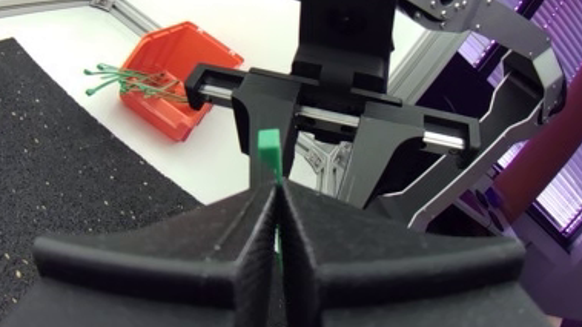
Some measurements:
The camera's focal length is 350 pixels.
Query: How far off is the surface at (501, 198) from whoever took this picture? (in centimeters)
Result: 184.2 cm
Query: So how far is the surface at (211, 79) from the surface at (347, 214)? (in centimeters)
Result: 14.5 cm
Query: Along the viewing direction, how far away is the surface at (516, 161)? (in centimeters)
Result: 200.0 cm
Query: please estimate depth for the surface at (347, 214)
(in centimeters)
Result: 7.1 cm
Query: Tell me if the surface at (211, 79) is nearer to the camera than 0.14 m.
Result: no
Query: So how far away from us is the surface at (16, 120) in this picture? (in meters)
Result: 0.329 m
